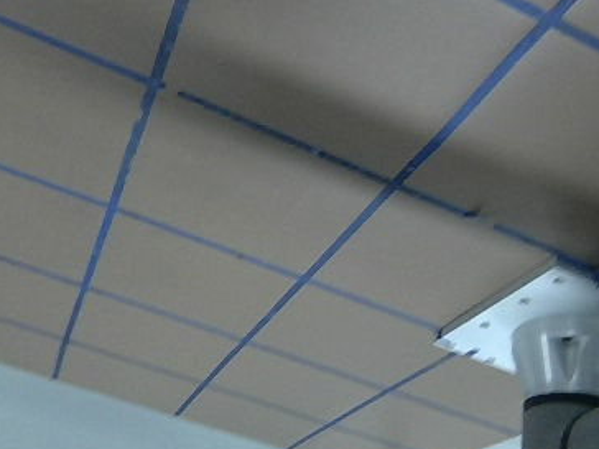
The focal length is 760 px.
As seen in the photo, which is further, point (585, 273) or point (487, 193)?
point (585, 273)

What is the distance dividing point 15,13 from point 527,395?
2.131ft

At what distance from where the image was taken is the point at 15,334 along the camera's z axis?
129.5 cm

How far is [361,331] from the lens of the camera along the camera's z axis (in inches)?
39.97

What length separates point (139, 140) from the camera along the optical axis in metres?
0.755

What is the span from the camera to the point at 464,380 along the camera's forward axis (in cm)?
108.9

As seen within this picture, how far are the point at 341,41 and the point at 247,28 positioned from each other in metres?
0.074

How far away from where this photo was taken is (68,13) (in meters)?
0.628

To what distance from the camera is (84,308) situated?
3.734ft

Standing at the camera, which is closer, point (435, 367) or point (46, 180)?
point (46, 180)

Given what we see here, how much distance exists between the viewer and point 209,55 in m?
0.633

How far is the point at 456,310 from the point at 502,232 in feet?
0.598

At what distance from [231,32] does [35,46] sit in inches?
7.26

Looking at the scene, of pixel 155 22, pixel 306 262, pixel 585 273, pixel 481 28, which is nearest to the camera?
pixel 481 28

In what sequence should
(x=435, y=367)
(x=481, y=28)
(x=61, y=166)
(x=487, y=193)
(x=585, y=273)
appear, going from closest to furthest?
1. (x=481, y=28)
2. (x=487, y=193)
3. (x=585, y=273)
4. (x=61, y=166)
5. (x=435, y=367)

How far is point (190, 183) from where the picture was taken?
2.620 ft

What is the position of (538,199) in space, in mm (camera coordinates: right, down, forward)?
(224, -23, 701)

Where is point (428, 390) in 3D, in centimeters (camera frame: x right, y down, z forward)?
(19.7, 25.3, 114.7)

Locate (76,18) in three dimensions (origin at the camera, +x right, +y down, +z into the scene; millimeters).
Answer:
(-180, -167, 631)

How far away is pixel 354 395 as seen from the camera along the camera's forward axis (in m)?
1.228

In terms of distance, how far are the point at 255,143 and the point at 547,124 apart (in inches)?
10.46

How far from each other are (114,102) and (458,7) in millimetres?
335

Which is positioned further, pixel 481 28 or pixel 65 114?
pixel 65 114
